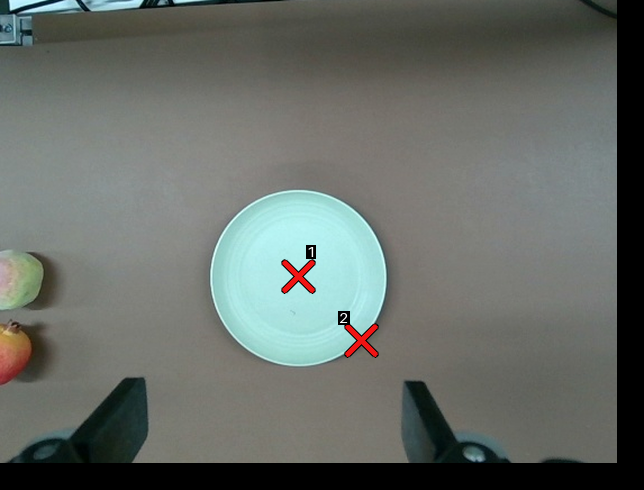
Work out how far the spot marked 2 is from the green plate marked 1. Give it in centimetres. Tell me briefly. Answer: Close to 11.5 cm.
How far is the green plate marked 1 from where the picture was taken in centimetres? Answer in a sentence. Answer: It's about 57.9 cm away.
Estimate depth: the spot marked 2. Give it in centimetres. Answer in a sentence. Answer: I'd estimate 55.7 cm.
